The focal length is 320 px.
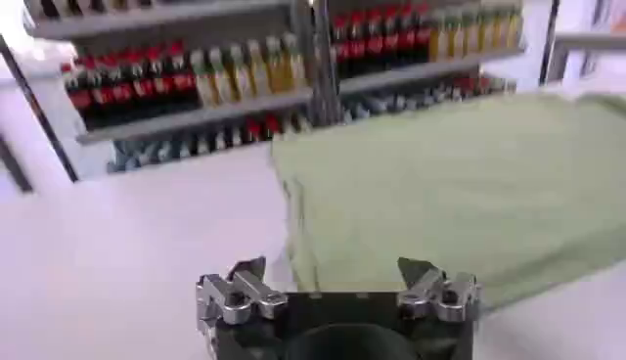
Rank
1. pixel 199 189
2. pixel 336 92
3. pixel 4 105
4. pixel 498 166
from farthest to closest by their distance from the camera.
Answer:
pixel 4 105 → pixel 336 92 → pixel 199 189 → pixel 498 166

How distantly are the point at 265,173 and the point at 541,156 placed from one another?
38.7cm

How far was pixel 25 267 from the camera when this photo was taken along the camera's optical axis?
1.218 feet

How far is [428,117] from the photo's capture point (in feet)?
2.009

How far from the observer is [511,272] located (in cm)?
26.6

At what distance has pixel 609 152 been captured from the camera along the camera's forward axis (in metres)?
0.412

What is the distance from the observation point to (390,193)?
15.83 inches

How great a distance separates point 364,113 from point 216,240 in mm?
1177

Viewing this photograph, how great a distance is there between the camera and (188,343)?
25.1 centimetres

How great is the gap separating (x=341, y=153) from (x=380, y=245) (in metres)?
0.235

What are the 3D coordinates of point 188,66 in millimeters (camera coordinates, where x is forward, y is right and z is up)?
(1188, -464, 437)

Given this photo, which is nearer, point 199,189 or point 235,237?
point 235,237

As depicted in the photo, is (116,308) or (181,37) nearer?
(116,308)

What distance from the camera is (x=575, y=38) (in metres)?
1.191

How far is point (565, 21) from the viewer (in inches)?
83.58

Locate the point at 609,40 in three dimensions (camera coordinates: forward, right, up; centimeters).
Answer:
(109.2, 100.4, 48.7)

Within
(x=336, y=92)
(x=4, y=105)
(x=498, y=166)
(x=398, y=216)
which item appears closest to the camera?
(x=398, y=216)

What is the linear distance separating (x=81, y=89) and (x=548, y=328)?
1403 mm

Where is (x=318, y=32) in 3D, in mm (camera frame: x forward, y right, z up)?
(1127, 16, 530)

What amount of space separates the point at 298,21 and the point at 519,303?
4.124ft

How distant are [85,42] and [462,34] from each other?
1.577 metres

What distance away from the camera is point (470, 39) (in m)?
1.372

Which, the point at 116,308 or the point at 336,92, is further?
the point at 336,92
